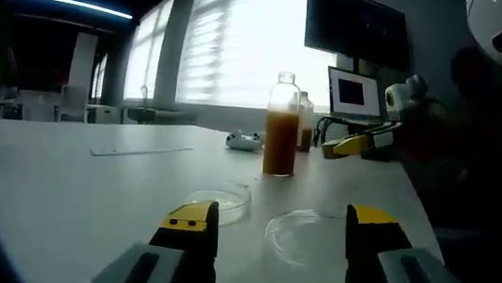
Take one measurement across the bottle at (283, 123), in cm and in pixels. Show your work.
Real size ≈ 6.7 cm
Endpoints: (266, 122), (298, 125)
Apparent size = √((298 − 266)² + (125 − 122)²) = 32 px
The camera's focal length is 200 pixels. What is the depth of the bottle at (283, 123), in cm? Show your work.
Distance = focal length × real size / apparent size = 200 × 6.7 / 32 = 41.9 cm
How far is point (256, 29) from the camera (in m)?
1.578
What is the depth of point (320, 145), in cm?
85.2
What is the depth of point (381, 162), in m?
0.572
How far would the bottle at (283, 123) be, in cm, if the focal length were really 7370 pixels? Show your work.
Distance = focal length × real size / apparent size = 7370 × 6.7 / 32 = 1543.1 cm
